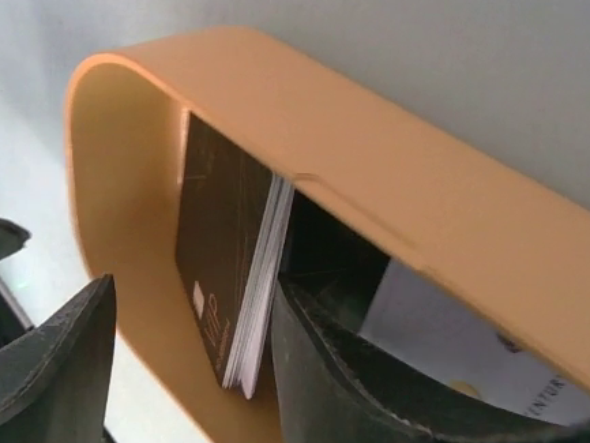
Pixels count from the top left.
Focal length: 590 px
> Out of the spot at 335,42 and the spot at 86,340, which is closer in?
The spot at 86,340.
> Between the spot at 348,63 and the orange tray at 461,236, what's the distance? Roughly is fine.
About 60 millimeters.
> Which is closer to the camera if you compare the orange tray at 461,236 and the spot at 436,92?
The orange tray at 461,236.
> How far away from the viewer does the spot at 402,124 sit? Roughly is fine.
About 120 millimeters.
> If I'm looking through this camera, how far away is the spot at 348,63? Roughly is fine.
About 138 millimeters.
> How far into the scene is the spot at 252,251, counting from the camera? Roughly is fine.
About 147 millimeters.
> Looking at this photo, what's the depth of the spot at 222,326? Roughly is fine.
About 168 millimeters.
